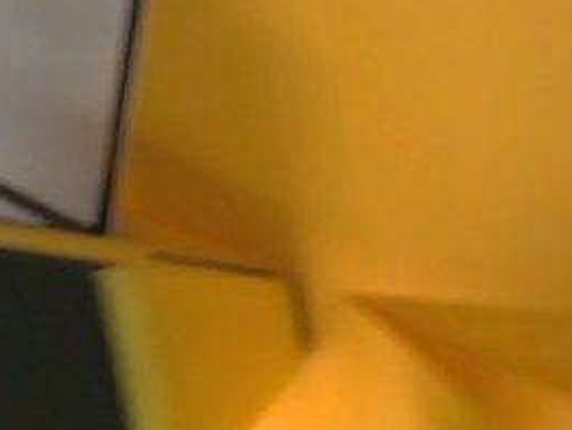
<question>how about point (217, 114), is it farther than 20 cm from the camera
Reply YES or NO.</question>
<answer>NO.</answer>
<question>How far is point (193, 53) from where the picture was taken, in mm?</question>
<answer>148</answer>
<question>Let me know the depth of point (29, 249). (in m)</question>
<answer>0.104</answer>
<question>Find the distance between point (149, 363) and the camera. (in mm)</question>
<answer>108</answer>
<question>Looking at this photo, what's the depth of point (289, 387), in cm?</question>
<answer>14.3</answer>
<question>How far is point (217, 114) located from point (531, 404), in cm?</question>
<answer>6.8</answer>
